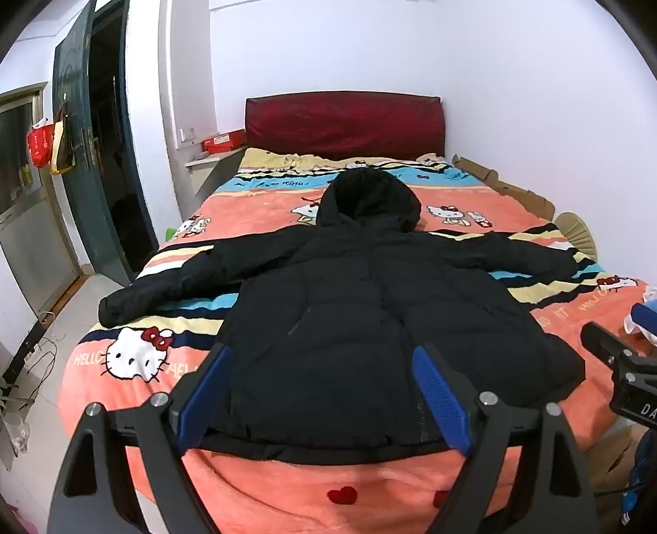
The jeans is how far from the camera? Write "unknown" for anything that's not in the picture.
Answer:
unknown
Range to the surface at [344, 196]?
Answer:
752 mm
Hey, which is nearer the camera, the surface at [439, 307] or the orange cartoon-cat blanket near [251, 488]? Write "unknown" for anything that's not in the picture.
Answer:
the orange cartoon-cat blanket near [251, 488]
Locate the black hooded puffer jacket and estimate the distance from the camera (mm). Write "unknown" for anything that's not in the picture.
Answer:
[352, 311], 362 mm
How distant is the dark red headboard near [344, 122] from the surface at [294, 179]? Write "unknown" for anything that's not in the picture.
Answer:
643 mm
